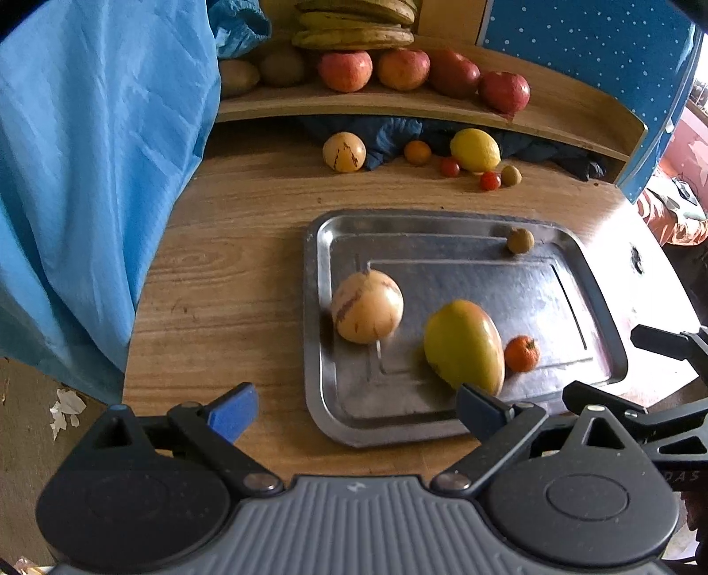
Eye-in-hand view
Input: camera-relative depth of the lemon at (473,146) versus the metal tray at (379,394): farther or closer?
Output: Farther
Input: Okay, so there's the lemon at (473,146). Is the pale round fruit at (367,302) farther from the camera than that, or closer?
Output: Closer
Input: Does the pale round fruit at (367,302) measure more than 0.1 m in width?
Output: No
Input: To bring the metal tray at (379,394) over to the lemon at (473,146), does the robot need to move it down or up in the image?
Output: Up
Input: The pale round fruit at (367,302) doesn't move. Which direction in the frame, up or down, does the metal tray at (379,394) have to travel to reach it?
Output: Up
